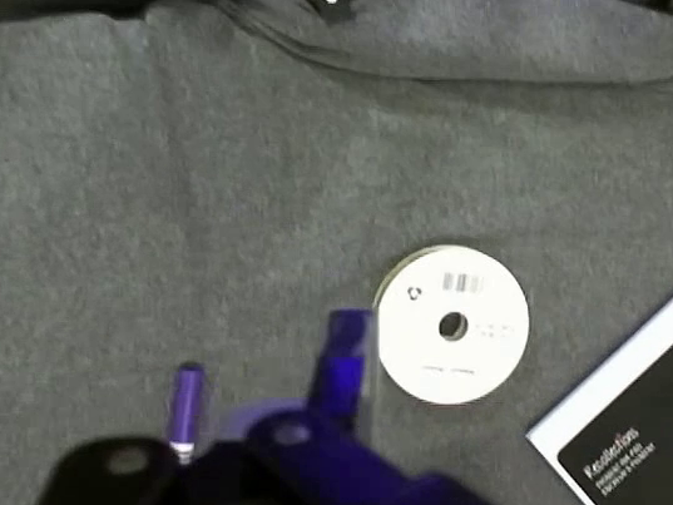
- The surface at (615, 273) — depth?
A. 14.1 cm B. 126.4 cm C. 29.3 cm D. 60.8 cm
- D.
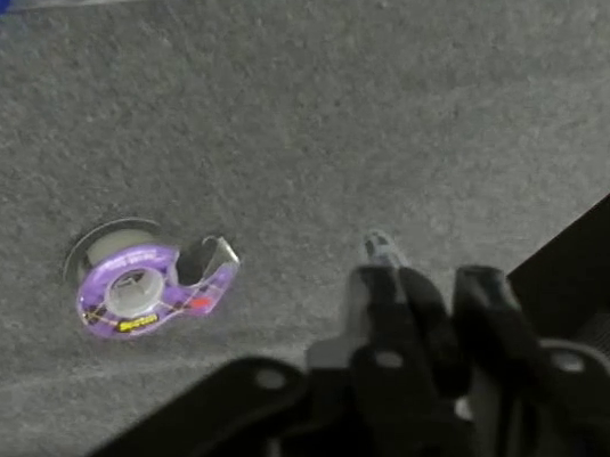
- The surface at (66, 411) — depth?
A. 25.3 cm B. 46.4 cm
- B.
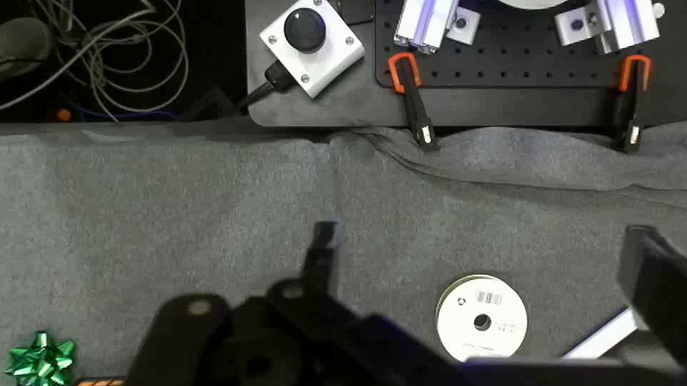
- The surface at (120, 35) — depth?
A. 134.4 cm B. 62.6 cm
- A.
